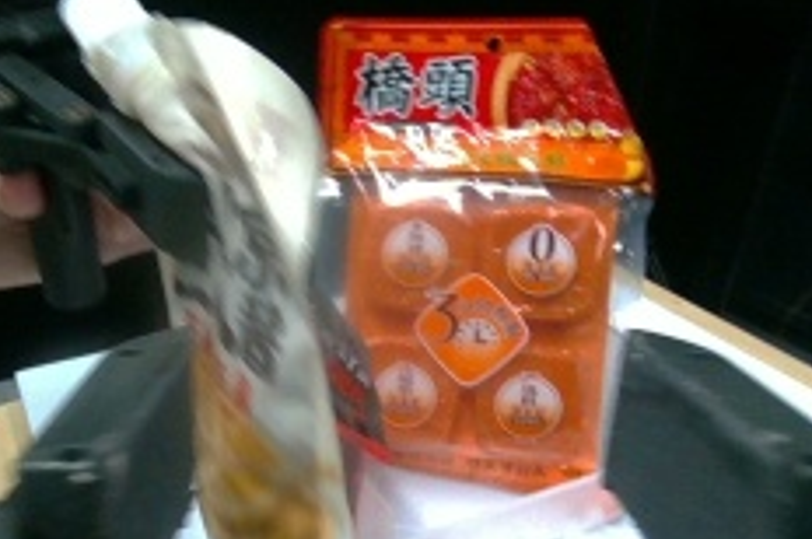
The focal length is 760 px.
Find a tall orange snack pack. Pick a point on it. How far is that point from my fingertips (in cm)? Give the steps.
Where the fingertips would meet: pixel (387, 396), depth: about 11.2 cm
Tall orange snack pack: pixel (484, 148), depth: about 41.9 cm
Forward = object depth - fingertip depth = 41.9 - 11.2 = 30.7 cm
Right of the fingertips: about 7.8 cm
Down from the fingertips: about -11.9 cm
Straight-line distance = sqrt(forward^2 + right^2 + down^2) = sqrt(30.7^2 + 7.8^2 + (-11.9)^2) = 33.8 cm
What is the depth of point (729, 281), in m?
1.612
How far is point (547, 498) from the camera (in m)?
0.377
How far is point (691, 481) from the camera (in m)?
0.087
